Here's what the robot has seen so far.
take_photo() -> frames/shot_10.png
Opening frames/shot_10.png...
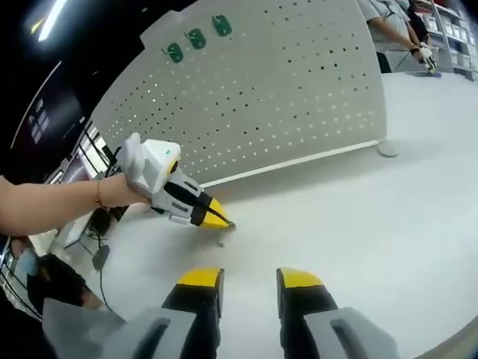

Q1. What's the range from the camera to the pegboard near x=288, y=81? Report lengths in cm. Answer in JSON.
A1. {"result_cm": 26.6}

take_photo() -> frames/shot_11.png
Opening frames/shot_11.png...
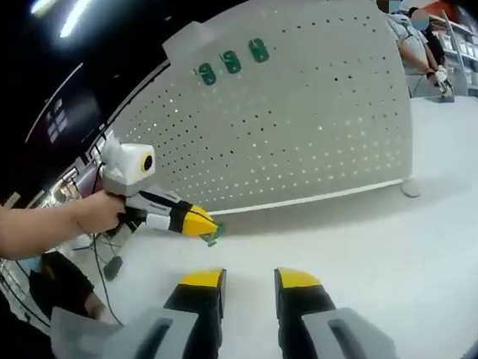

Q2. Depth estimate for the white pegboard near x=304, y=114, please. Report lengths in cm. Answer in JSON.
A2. {"result_cm": 27.2}

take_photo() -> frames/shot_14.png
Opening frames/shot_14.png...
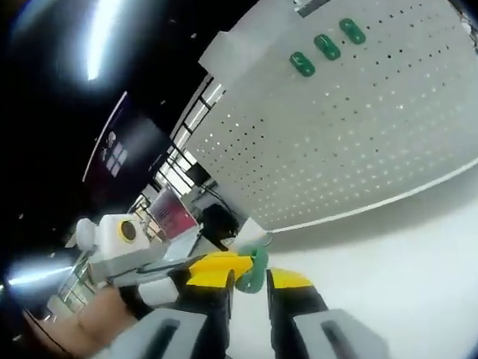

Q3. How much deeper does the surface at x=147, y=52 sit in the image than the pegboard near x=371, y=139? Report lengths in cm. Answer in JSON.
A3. {"result_cm": 144.6}

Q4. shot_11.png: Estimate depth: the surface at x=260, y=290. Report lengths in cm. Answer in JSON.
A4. {"result_cm": 23.5}

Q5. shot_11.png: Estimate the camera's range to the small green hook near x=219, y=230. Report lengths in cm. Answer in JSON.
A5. {"result_cm": 24.2}

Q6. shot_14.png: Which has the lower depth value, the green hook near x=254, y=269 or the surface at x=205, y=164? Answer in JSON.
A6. {"result": "green hook near x=254, y=269"}

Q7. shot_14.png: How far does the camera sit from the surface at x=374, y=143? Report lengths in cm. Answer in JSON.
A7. {"result_cm": 23.3}

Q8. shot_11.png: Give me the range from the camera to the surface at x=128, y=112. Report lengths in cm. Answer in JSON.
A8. {"result_cm": 38.0}

